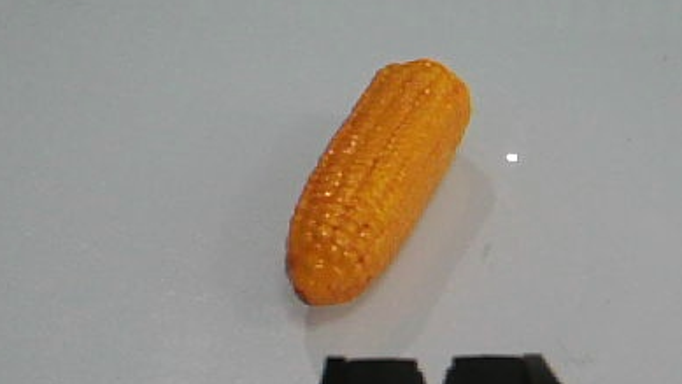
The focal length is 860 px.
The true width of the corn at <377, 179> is 46 mm.
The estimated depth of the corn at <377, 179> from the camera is 323 mm.
